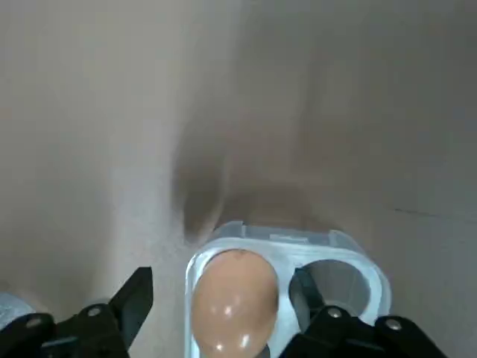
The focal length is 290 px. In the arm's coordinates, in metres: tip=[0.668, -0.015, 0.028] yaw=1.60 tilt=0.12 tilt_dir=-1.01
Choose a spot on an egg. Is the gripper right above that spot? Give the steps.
Egg: pixel (232, 306)
Spot straight below the gripper: (224, 276)
Error right in the picture ≈ 0.009 m
Error up in the picture ≈ 0.004 m
Picture right, in the arm's axes = (cos(yaw), sin(yaw)) = (cos(1.60), sin(1.60)) = (-0.029, 1.000)
Picture up, in the arm's axes = (-sin(yaw), cos(yaw)) = (-1.000, -0.029)
Move = error right * picture right + error up * picture up = 0.009 * (-0.029, 1.000) + 0.004 * (-1.000, -0.029) = (-0.004, 0.009) m
New position = tip + move = (0.668, -0.015) + (-0.004, 0.009) = (0.664, -0.006) m
Distance to move = sqrt((-0.004)^2 + 0.009^2) = 0.010 m
Lined up (within 0.02 m)? 0.010 < 0.02, so yes
